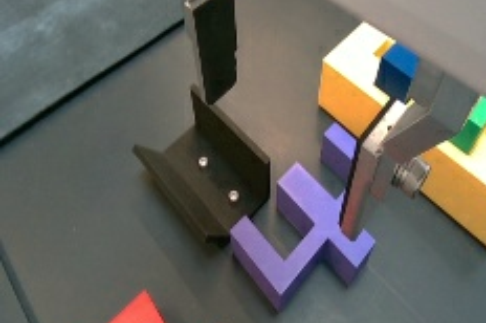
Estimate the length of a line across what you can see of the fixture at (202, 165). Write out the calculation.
Actual size ~ 11.7 cm
Edge pixels: (177, 139), (250, 215)
Size in the image = sqrt((250 - 177)**2 + (215 - 139)**2) = 105 px
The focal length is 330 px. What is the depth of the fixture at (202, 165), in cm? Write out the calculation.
Distance = focal length * actual size / size in the image = 330 * 11.7 / 105 = 36.8 cm
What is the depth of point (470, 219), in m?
0.33
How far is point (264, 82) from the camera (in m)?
0.44
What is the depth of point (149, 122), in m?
0.41
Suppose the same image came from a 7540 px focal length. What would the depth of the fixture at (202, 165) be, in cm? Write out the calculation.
Distance = focal length * actual size / size in the image = 7540 * 11.7 / 105 = 840.2 cm
